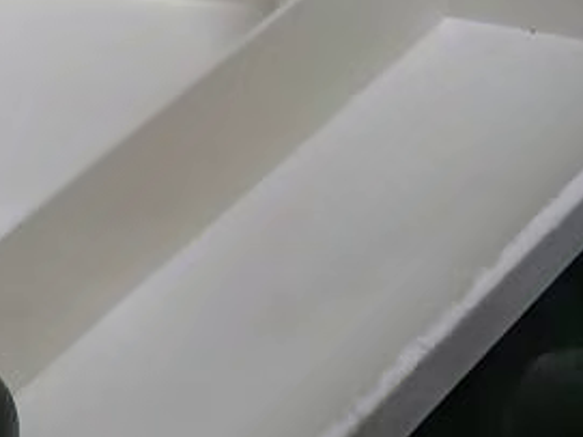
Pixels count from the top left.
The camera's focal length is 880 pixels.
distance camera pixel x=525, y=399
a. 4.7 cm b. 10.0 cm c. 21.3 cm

b

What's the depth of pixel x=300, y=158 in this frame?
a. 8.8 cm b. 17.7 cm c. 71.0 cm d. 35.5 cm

b

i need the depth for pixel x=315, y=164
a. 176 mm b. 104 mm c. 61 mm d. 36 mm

a

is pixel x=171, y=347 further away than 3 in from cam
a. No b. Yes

b

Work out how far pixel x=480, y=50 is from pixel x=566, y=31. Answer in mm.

17 mm

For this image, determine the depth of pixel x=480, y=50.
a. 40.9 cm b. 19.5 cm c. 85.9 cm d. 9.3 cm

b

